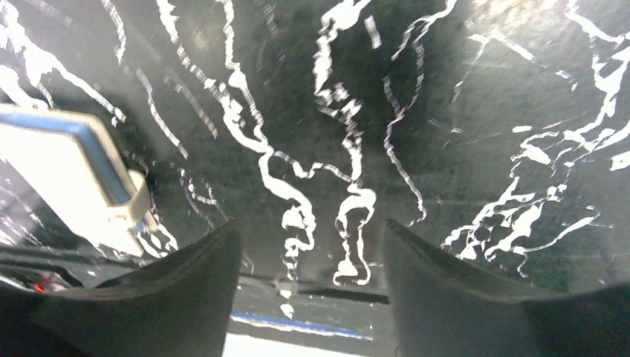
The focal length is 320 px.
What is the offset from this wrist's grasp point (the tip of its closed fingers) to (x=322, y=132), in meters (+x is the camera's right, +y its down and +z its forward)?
(0.005, -0.043, 0.008)

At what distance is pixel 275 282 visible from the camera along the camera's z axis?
11.15 inches

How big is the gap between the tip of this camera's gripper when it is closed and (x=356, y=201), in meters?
0.046

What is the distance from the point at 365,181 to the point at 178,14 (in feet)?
0.382

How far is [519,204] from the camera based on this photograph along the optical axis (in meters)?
0.163

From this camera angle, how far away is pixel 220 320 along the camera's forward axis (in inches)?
4.38

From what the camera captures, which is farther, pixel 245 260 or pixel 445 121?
pixel 245 260

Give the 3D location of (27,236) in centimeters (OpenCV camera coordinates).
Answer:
(-29.6, 5.7, 32.7)

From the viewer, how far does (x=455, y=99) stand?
5.19 inches

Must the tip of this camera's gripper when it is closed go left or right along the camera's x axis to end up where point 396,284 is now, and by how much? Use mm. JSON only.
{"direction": "right", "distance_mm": 32}

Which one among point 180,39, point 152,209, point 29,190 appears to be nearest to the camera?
point 180,39

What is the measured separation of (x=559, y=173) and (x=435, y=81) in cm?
7.5

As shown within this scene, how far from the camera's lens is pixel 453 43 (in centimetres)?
11.7

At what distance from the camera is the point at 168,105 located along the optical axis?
6.55 inches

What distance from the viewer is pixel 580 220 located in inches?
6.37

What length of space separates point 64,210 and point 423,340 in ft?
0.831

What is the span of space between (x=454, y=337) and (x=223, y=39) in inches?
5.25

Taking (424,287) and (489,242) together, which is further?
(489,242)

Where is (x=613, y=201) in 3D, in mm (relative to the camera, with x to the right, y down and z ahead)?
(140, 9, 150)

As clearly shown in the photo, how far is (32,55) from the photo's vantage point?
16.2 centimetres

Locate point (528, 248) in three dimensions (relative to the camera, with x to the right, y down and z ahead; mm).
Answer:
(123, 39, 184)

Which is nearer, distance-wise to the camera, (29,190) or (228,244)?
(228,244)

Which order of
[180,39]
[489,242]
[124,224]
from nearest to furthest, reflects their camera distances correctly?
[180,39] → [489,242] → [124,224]

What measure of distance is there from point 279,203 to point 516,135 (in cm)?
13.1

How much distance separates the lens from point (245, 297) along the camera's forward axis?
32.3 centimetres

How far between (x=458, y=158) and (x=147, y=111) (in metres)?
0.162

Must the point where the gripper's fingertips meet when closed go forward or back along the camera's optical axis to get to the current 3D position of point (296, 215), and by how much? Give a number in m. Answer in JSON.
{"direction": "forward", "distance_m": 0.059}
